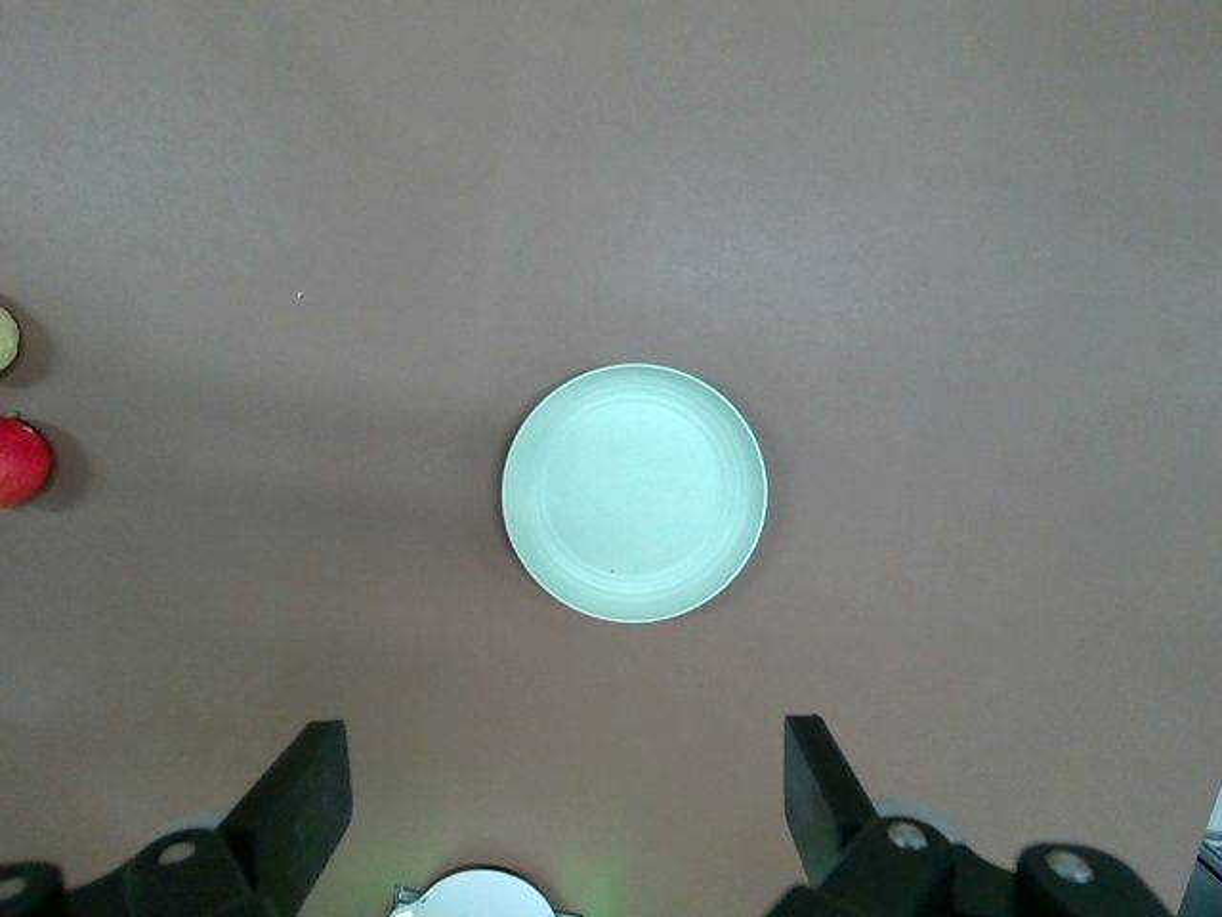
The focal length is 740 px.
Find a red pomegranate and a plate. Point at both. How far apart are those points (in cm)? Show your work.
Red pomegranate: pixel (23, 449), depth ≈ 60.8 cm
Plate: pixel (634, 488), depth ≈ 64.6 cm
Offset across the image ≈ 50.9 cm
Depth offset = 64.6 - 60.8 = 3.8 cm
Straight-line distance = √(offset across the image² + depth offset²) = √(50.9² + 3.8²) = 51.0 cm
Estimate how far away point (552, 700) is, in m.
0.689
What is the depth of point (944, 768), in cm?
70.0
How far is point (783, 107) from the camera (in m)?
0.592
